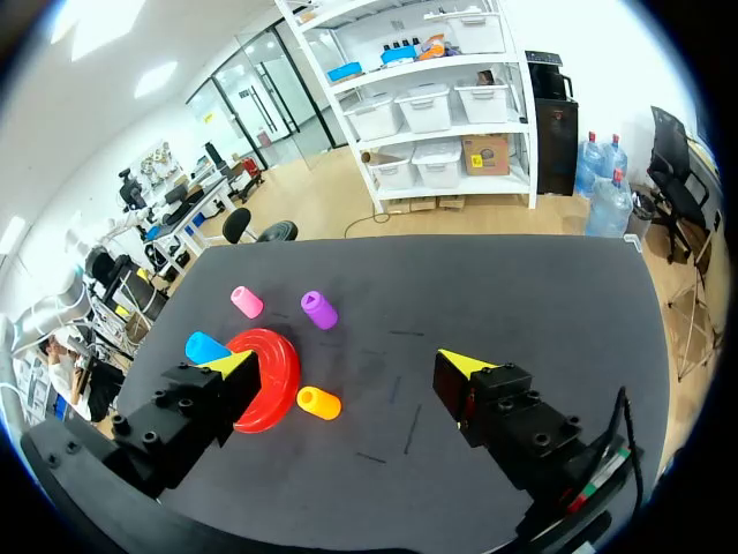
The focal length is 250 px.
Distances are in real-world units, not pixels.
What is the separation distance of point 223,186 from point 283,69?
236.0 centimetres

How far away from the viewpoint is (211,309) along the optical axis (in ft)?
1.674

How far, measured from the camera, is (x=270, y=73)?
99.33 inches

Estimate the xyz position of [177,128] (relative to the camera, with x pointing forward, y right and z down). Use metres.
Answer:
(2.851, -3.091, -2.447)

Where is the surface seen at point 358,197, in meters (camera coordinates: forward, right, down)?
(2.086, 0.027, -0.629)

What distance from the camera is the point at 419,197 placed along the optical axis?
1610 millimetres

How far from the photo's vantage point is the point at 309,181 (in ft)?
9.244

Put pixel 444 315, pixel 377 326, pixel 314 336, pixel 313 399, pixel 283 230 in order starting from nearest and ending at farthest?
1. pixel 313 399
2. pixel 444 315
3. pixel 377 326
4. pixel 314 336
5. pixel 283 230

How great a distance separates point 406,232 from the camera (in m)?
1.557

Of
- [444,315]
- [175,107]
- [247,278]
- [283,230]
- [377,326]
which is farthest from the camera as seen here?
[175,107]

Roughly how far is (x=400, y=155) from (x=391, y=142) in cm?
17.8

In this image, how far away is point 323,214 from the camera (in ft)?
6.983

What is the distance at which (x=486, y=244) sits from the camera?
33.9 centimetres

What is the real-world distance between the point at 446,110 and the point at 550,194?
3.272ft

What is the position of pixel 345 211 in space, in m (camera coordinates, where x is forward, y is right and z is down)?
(2.008, -0.081, -0.483)

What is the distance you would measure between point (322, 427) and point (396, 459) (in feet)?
0.324

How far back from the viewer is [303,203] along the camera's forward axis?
7.979 feet

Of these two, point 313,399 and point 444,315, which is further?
point 444,315

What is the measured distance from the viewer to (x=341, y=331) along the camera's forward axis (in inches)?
13.30

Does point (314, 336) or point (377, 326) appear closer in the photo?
point (377, 326)

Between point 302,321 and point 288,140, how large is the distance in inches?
155.40

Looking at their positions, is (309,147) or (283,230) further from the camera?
(309,147)

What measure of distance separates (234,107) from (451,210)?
148.98 inches
